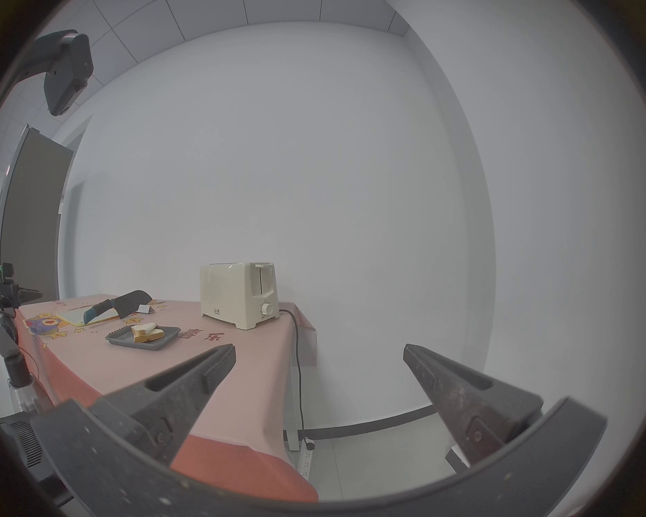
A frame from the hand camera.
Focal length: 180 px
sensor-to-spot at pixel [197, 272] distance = 0.668 meters
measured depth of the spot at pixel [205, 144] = 0.684 meters
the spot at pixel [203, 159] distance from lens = 0.683 meters
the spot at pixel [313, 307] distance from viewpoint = 0.715 meters
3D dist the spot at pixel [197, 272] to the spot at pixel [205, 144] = 0.617 meters
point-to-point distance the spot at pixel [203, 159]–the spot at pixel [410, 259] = 1.068 meters
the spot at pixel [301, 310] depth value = 0.710 meters
